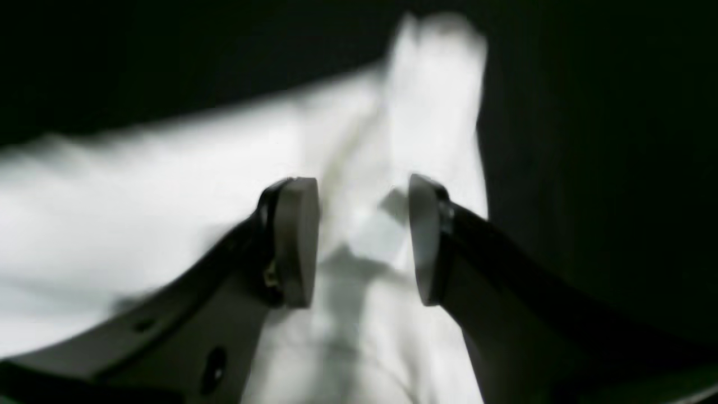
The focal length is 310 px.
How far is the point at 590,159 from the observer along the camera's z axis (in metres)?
0.197

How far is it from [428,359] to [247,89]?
169 millimetres

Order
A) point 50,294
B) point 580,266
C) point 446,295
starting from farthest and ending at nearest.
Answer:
point 580,266
point 50,294
point 446,295

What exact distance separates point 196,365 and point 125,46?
182 millimetres

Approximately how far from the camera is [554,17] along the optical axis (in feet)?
0.741

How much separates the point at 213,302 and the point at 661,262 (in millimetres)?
247

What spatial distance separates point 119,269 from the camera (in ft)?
0.437

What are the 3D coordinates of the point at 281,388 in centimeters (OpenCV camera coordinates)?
(-3.4, 8.0, 13.2)

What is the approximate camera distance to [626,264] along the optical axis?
0.182m

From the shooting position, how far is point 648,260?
18.4 cm

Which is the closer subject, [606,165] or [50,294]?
[50,294]

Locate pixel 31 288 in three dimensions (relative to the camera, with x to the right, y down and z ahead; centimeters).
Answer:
(-13.8, 3.6, 12.6)

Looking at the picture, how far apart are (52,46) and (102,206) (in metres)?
0.096

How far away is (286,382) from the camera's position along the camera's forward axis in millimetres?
133

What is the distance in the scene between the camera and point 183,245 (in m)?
0.139

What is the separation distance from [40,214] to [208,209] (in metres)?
0.070

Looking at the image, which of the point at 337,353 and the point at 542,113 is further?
the point at 542,113

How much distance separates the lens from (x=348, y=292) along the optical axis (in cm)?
14.8

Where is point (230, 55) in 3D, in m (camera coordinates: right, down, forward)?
(-0.074, -0.083, 0.174)

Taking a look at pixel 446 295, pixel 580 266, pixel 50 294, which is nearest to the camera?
pixel 446 295

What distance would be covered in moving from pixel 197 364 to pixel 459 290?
0.062m

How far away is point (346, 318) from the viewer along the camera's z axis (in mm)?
145

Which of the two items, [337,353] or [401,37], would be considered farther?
[401,37]
